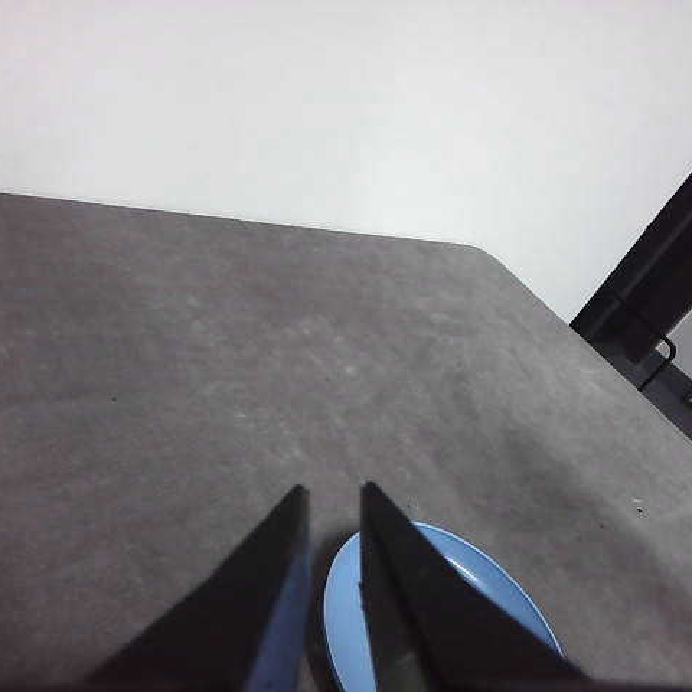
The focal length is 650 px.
Seen from the wrist camera, the blue plate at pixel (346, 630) is offset from the fingertips by 6 mm right.
Seen from the wrist camera, the blue plate sits off the gripper axis vertically, at 260 mm down.
Counting only the direction the gripper points, the blue plate is ahead of the jaw tips by 239 mm.
